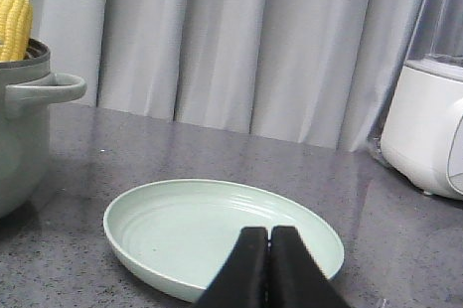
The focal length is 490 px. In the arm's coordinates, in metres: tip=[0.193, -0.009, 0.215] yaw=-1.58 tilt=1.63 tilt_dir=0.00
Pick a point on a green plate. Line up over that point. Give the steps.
Green plate: at (182, 226)
Spot straight below the gripper: below the image
Gap right in the image ≈ -0.051 m
Gap up in the image ≈ 0.292 m
Image right, in the arm's axes = (cos(yaw), sin(yaw)) = (cos(-1.58), sin(-1.58)) = (-0.009, -1.000)
Image up, in the arm's axes = (-sin(yaw), cos(yaw)) = (1.000, -0.009)
Move = gap right × image right + gap up × image up = -0.051 × (-0.009, -1.000) + 0.292 × (1.000, -0.009) = (0.292, 0.048) m
Goal = tip + move = (0.193, -0.009) + (0.292, 0.048) = (0.485, 0.039) m
Distance to move = √(0.292² + 0.048²) = 0.296 m
Lined up to begin with (within 0.02 m)? 0.296 ≥ 0.02, so no
